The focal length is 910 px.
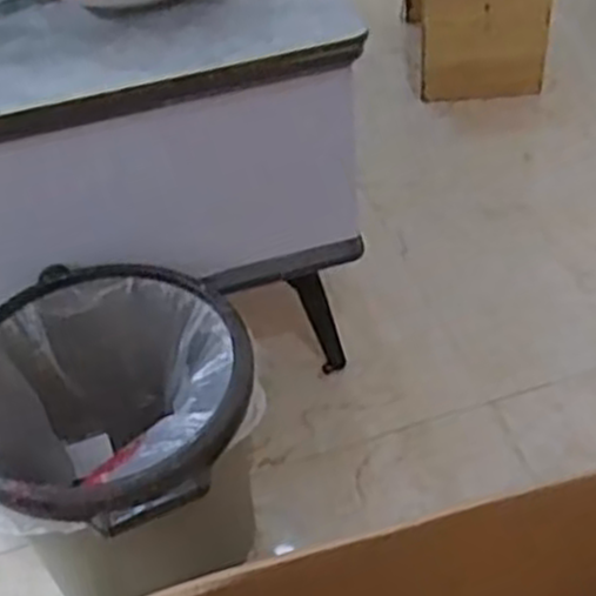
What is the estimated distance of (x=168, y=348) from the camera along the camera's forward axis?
0.910m

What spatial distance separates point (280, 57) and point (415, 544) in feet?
1.391

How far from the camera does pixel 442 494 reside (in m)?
1.016

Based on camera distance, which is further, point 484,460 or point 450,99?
point 450,99

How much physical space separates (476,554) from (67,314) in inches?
17.30

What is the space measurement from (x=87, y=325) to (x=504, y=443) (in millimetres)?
494

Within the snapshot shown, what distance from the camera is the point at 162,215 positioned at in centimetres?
114.7

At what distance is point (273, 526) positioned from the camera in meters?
1.009

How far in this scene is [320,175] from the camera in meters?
1.124

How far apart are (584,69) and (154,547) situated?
1.114 m

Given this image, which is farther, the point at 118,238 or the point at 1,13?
the point at 118,238

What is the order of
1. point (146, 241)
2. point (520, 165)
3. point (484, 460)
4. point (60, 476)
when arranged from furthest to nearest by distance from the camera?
point (520, 165)
point (146, 241)
point (484, 460)
point (60, 476)

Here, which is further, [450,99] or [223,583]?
[450,99]

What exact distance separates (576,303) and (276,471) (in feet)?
1.550

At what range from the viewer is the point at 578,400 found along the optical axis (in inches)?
43.76

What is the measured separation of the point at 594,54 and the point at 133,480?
3.973 feet

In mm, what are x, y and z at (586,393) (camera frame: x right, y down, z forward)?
(352, 116, 1120)

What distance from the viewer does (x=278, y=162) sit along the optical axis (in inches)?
44.27

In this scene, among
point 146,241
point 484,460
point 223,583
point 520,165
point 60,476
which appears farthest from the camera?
point 520,165

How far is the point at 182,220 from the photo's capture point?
3.781 ft

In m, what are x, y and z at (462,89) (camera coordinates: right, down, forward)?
(0.278, -0.351, 1.531)

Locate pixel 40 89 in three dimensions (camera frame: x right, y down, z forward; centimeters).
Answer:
(-22.7, -18.3, 80.3)

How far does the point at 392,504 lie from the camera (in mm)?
1011
